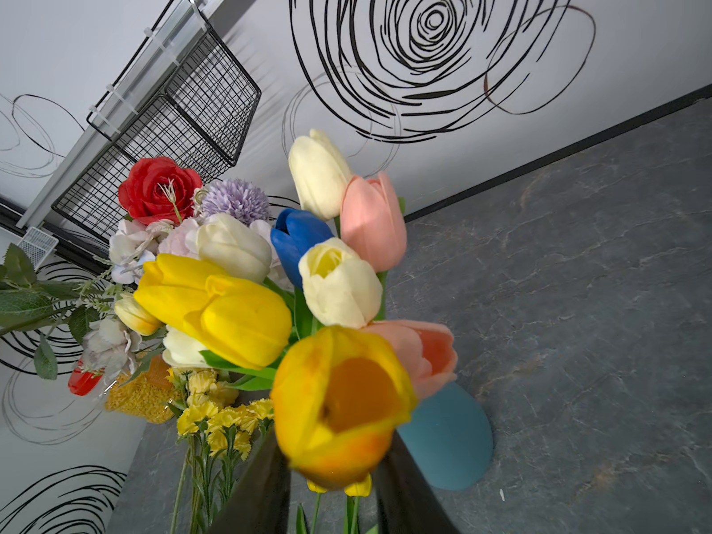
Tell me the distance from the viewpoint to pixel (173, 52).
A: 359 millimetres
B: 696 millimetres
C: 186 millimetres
A: 359 millimetres
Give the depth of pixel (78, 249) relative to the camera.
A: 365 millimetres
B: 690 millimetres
B: 690 millimetres
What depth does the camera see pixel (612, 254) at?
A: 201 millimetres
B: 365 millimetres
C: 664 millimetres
B: 365 millimetres
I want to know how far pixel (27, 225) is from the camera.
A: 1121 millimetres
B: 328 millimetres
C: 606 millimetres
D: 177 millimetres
C: 606 millimetres
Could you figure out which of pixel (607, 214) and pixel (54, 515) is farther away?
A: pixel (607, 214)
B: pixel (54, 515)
B: pixel (54, 515)
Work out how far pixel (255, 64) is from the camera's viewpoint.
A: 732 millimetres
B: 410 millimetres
B: 410 millimetres
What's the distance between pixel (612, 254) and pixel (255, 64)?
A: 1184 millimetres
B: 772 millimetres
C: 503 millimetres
C: 503 millimetres
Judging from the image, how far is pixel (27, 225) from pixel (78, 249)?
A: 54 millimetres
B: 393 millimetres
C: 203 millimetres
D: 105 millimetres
D: 105 millimetres
